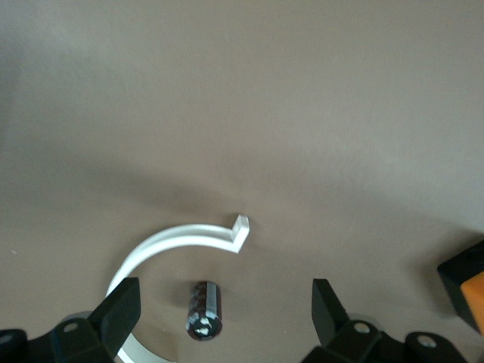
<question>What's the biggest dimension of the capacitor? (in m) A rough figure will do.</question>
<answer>0.05 m</answer>
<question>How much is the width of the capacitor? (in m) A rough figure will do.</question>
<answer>0.03 m</answer>
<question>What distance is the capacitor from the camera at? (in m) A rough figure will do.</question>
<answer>0.24 m</answer>
